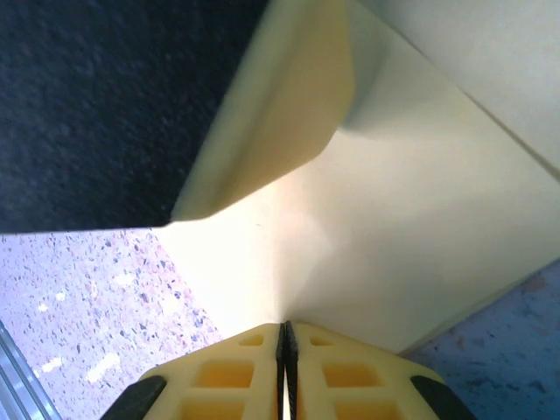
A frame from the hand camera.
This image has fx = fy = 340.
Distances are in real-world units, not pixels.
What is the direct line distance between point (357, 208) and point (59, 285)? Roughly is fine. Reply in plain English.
The direct distance between point (357, 208) and point (59, 285) works out to 17 centimetres.
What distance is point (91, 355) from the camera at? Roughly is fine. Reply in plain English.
From where the picture was taken, point (91, 355) is about 17 centimetres away.
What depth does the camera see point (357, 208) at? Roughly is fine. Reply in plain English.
The picture puts point (357, 208) at a depth of 8 centimetres.
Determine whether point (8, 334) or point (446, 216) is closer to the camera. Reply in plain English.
Looking at point (8, 334) and point (446, 216), the camera sits closer to point (446, 216).
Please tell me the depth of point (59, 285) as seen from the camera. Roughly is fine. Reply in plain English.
The distance between the lens and point (59, 285) is 18 centimetres.
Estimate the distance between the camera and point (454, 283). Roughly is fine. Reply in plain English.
Seen from the camera, point (454, 283) lies at a depth of 7 centimetres.
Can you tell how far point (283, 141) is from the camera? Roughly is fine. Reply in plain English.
The distance between the camera and point (283, 141) comes out to 5 centimetres.
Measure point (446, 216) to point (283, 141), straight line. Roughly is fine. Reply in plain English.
The real-world distance between point (446, 216) and point (283, 141) is approximately 4 centimetres.
